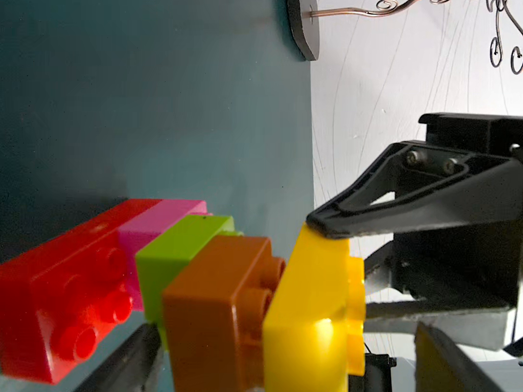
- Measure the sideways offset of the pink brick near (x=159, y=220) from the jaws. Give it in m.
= 0.048 left
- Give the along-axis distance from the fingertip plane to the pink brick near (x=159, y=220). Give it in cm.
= 3.2
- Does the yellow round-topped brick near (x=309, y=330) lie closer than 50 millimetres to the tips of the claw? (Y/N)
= Y.
